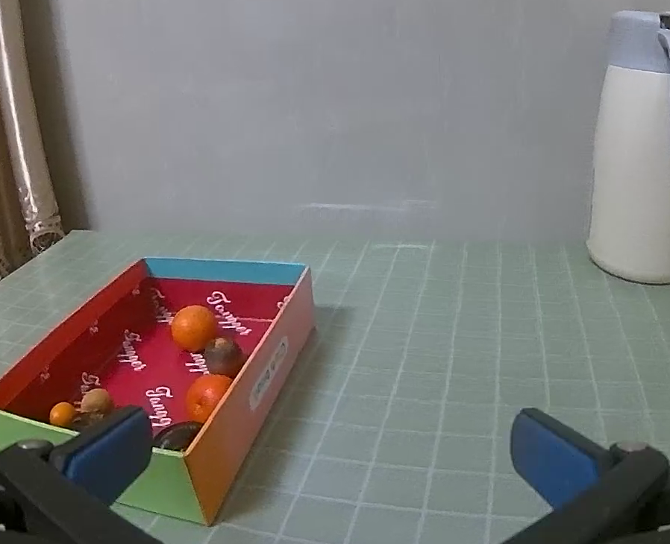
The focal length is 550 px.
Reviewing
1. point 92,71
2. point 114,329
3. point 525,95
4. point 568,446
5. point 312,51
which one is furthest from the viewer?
point 92,71

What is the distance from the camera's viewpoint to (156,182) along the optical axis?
77.8 centimetres

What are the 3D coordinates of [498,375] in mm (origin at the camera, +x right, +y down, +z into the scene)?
(122, 77, 398)

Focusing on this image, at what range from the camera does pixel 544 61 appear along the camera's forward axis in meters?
0.560

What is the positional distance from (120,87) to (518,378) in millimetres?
659

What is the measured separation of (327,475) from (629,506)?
0.894ft

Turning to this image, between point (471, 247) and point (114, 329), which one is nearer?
point (114, 329)

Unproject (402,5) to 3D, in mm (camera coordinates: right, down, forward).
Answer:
(77, -306, 582)

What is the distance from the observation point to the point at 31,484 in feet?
0.232

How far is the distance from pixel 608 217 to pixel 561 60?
190mm

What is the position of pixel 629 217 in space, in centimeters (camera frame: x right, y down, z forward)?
(28.3, -5.4, 48.1)

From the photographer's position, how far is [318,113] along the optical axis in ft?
2.189

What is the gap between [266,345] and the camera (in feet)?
1.188

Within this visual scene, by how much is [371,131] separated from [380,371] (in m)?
0.342

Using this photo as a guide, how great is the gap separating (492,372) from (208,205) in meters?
0.500

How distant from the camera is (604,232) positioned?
20.24 inches

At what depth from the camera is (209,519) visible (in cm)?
28.6

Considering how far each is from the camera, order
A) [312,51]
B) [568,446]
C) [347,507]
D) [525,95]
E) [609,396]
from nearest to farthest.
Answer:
[568,446] → [347,507] → [609,396] → [525,95] → [312,51]

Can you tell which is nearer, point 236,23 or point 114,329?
point 114,329

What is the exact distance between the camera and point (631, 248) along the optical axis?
0.490m

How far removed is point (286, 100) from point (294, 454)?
468mm

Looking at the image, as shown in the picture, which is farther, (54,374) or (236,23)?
(236,23)

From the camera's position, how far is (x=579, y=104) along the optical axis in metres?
0.566
